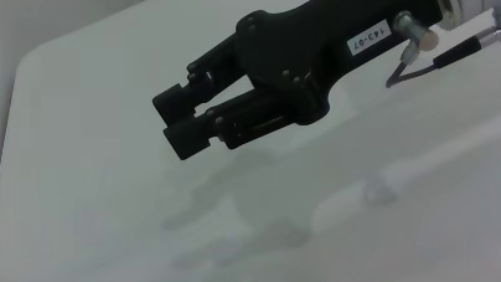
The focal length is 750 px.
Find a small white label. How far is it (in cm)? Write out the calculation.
Position in the image: (378, 32)
Edge pixels: (349, 49), (388, 27)
Size in the image = √((388 - 349)² + (49 - 27)²) = 45 px
Physical size ≈ 2.0 cm
Distance = focal length × physical size / size in the image = 750 × 2.0 / 45 = 33.3 cm
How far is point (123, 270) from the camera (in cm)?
45.3
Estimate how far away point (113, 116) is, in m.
0.56
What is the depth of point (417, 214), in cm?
39.4
